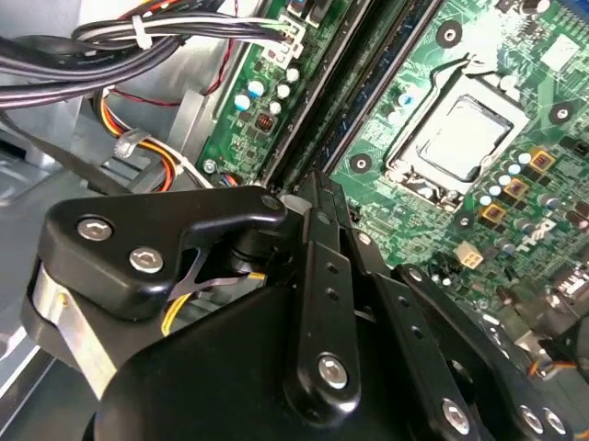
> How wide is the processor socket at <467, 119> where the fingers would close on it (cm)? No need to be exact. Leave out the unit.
5
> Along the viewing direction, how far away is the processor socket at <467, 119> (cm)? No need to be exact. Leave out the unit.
19
